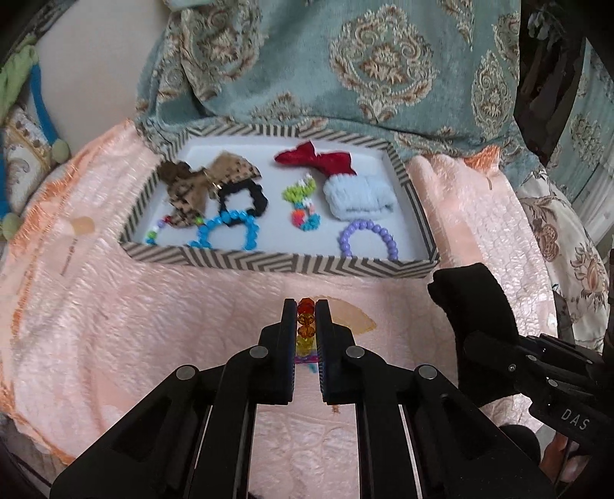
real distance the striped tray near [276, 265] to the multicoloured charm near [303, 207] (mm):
86
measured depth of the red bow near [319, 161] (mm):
295
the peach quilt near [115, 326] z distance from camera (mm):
166
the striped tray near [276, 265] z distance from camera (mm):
212
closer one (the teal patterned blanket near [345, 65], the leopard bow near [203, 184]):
leopard bow
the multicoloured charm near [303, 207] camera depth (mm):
266
